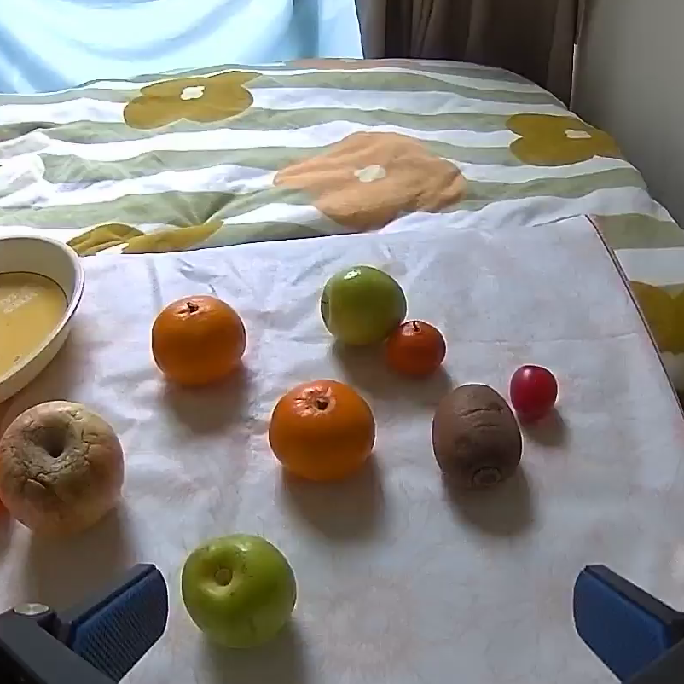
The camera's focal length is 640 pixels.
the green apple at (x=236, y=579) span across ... 2.0 inches
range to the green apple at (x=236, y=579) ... 10.5 inches
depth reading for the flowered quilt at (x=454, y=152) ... 39.1 inches
